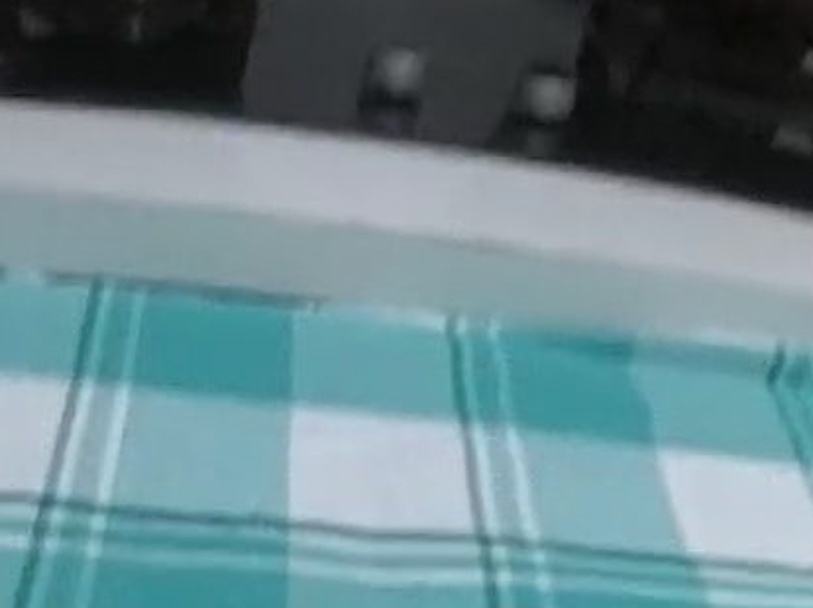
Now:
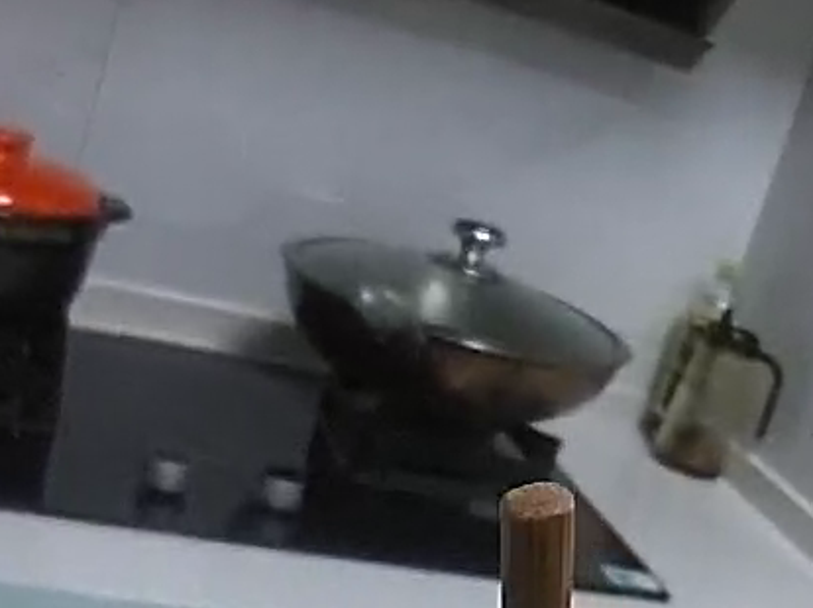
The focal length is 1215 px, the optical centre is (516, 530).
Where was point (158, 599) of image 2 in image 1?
[380, 221]
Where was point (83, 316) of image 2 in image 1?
out of view
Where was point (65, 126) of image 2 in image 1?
out of view
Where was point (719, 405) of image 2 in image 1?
out of view
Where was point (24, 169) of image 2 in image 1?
out of view
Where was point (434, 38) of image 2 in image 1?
out of view
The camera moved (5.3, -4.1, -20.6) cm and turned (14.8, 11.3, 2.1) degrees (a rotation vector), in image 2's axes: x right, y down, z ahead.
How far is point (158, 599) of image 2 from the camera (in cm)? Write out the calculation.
Match in image 1: (380, 221)
Lens distortion: too large to triangulate
Depth ≈ 76.7 cm
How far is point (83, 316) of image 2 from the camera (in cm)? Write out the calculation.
Match in image 1: out of view, so can't triangulate
Depth ≈ 119.9 cm
